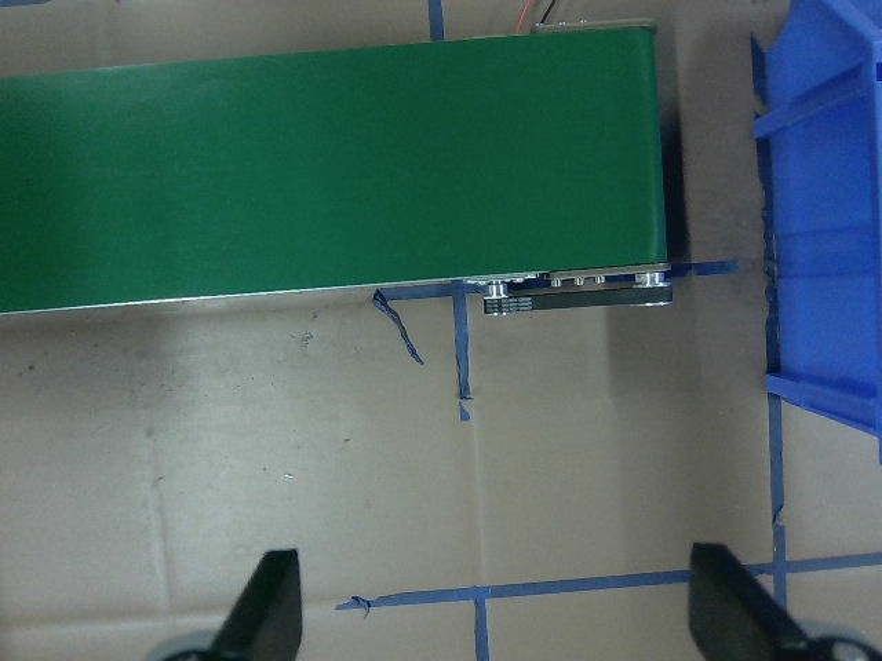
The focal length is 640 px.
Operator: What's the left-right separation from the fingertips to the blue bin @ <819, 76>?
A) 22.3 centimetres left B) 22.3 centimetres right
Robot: B
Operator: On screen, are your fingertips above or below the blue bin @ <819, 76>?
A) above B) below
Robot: B
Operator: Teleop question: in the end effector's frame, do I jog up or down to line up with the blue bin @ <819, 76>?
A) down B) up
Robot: B
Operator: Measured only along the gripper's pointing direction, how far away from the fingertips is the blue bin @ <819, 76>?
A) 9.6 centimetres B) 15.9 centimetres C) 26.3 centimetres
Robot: C
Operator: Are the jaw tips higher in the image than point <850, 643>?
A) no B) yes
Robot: B
